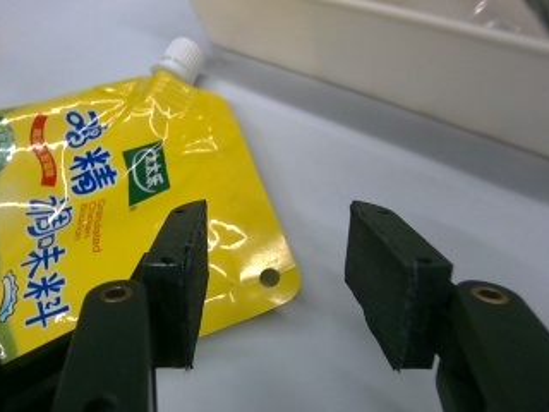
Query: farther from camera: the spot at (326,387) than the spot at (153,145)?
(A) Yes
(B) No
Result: B
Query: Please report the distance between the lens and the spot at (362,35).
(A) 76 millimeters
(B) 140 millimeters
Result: B
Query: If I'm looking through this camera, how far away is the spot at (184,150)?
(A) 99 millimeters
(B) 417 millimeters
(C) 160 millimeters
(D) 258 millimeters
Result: C
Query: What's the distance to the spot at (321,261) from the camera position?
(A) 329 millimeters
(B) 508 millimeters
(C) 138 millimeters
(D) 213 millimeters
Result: C
